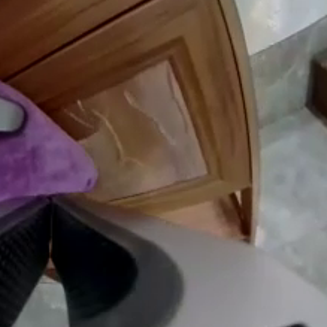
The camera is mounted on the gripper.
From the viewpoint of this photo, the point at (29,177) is 16.5 centimetres away.
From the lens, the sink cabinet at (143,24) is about 15.6 centimetres away.
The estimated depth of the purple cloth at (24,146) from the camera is 15.9 centimetres.
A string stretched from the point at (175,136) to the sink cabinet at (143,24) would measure 13.3 centimetres.
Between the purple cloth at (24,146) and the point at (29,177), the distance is 2.5 centimetres.
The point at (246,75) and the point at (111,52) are 12.7 centimetres apart.
